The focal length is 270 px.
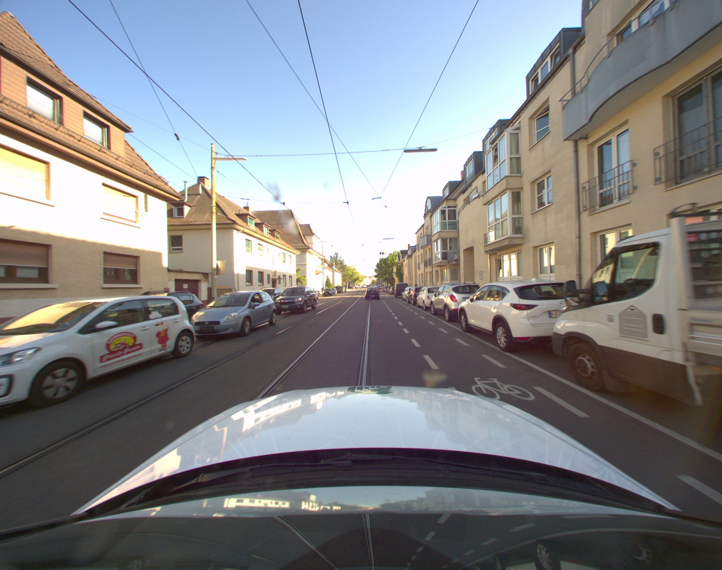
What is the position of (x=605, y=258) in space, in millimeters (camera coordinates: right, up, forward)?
(3224, 336, 3637)

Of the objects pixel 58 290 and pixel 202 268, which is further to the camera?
pixel 202 268

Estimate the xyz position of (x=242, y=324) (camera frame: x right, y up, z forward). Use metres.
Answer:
(-3.92, -1.29, 8.56)

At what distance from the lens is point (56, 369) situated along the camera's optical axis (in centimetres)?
377

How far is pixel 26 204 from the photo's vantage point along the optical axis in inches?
355

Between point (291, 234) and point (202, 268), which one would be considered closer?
point (202, 268)

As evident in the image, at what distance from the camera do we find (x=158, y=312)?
18.6 feet

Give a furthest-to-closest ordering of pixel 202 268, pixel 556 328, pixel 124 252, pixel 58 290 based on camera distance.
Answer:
pixel 202 268, pixel 124 252, pixel 58 290, pixel 556 328

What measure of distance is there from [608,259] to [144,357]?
7.81 m

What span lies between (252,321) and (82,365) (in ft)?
17.1

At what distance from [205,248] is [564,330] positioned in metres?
25.0

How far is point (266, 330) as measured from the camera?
9.72 m

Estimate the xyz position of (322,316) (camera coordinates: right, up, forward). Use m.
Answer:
(-2.23, -1.68, 13.73)

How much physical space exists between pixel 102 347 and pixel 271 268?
27.5 m

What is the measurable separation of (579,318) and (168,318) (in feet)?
25.3

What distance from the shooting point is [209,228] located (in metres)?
22.7

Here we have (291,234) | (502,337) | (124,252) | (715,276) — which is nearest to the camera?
(715,276)

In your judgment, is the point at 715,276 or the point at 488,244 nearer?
the point at 715,276

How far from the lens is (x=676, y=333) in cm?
273

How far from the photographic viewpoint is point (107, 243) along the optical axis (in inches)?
461

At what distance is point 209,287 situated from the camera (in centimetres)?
1907

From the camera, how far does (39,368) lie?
357 centimetres

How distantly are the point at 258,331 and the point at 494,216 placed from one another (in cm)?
1220
